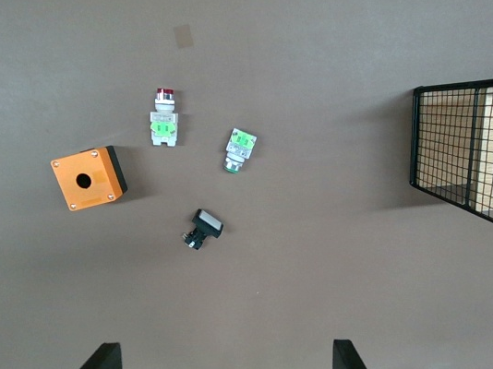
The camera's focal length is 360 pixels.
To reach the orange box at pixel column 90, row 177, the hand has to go left.
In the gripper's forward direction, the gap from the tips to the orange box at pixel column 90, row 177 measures 355 mm.
